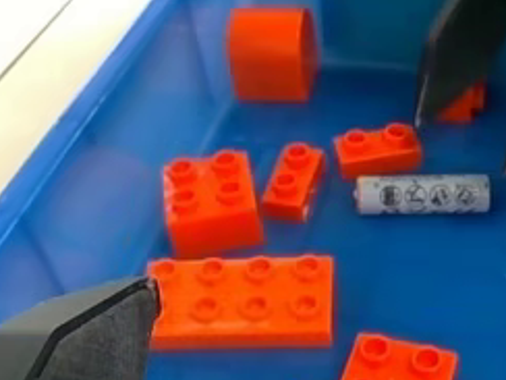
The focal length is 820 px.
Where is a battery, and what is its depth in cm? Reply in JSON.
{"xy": [422, 198], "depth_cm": 27.6}
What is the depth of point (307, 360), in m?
0.246
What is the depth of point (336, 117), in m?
0.326
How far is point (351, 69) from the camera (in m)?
0.347
